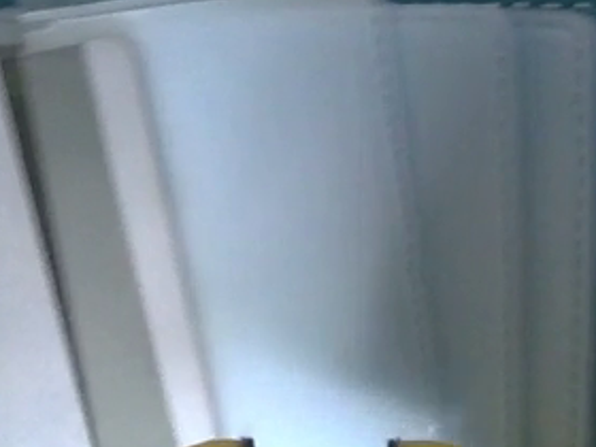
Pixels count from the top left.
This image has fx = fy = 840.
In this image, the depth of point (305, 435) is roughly 11.2 centimeters.
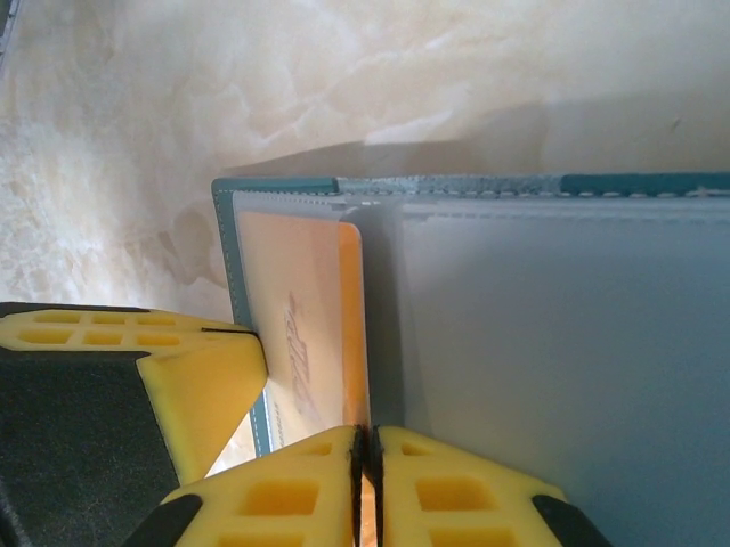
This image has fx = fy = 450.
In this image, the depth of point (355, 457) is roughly 8.1 centimeters.
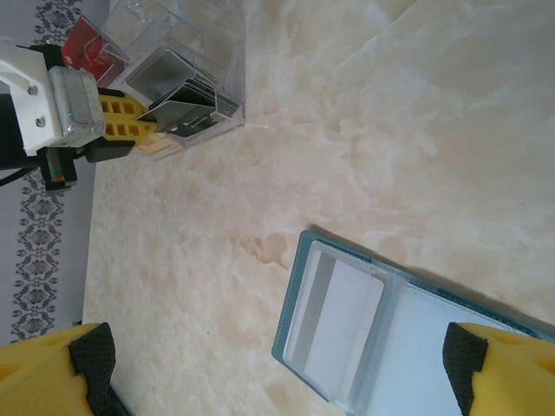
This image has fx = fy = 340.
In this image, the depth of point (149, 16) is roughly 30.1 centimeters.
